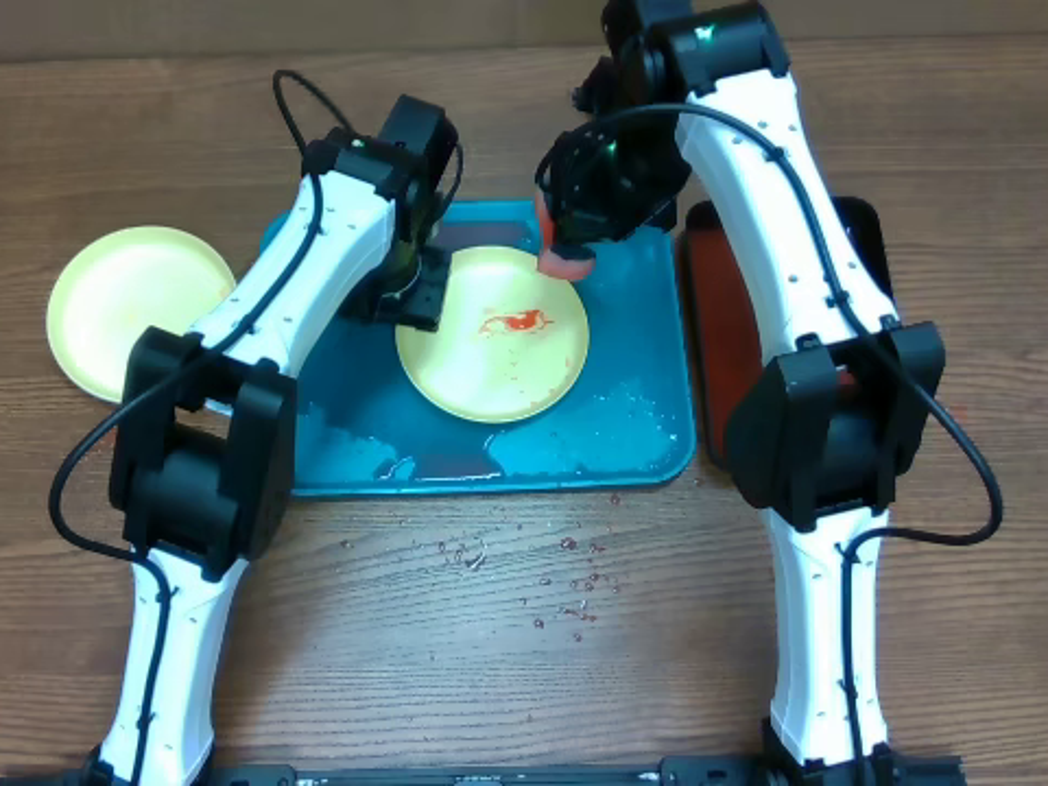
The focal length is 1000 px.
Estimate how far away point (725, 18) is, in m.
0.616
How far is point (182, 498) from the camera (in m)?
0.563
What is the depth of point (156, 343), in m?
0.542
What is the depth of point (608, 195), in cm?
75.9
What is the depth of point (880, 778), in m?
0.669
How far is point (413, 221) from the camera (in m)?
0.702
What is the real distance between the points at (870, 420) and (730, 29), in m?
0.251
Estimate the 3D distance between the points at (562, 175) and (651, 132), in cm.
8.7
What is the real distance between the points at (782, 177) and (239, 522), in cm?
36.7
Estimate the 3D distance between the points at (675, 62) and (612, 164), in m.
0.137
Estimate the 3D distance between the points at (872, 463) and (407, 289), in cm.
38.7
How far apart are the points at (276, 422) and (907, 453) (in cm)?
36.3
